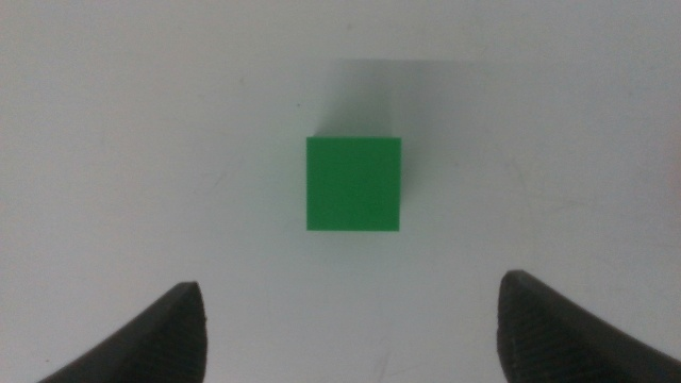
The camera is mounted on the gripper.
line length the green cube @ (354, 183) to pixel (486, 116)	10.4 centimetres.
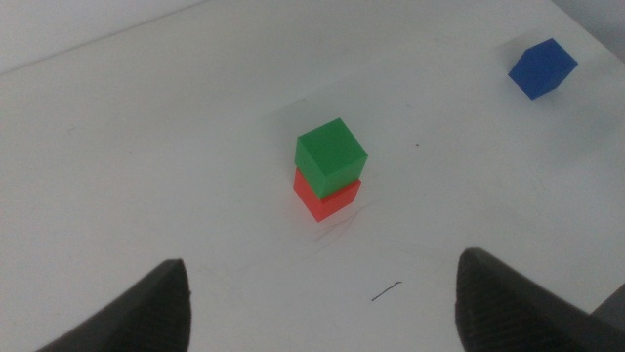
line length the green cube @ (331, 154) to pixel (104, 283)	26.3 centimetres.
